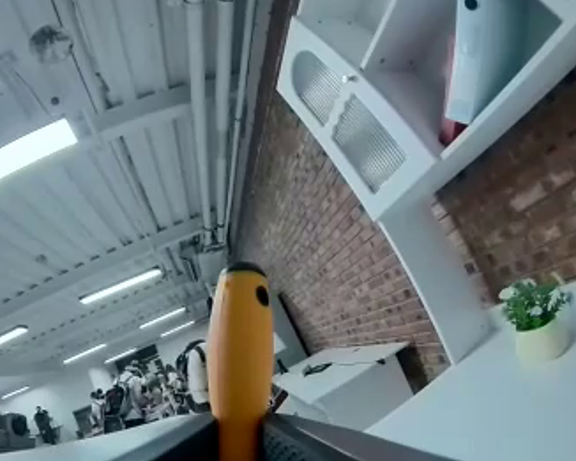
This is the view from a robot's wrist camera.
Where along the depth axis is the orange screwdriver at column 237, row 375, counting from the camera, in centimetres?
9.0 cm.
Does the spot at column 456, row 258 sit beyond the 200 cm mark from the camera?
No.
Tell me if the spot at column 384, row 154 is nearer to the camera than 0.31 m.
No.
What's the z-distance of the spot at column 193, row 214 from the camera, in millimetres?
3437 mm.
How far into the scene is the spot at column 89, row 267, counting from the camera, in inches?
111.1 in.
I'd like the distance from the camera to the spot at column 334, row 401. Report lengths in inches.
42.0 in.
